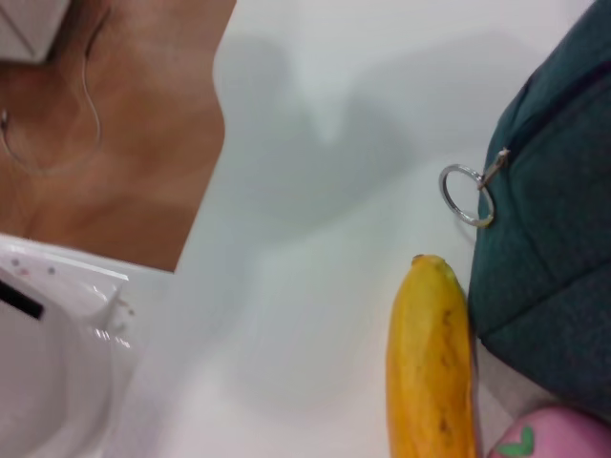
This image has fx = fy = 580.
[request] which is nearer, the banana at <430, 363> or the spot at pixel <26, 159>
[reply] banana at <430, 363>
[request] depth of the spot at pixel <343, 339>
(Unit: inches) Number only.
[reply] 11.6
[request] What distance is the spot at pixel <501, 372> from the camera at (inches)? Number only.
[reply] 11.3
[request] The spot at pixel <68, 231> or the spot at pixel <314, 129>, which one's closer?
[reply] spot at pixel <314, 129>
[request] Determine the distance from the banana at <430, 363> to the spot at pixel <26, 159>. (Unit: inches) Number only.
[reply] 53.9
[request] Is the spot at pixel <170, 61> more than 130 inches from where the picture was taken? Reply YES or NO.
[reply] NO.
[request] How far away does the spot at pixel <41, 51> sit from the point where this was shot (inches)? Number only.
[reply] 59.0
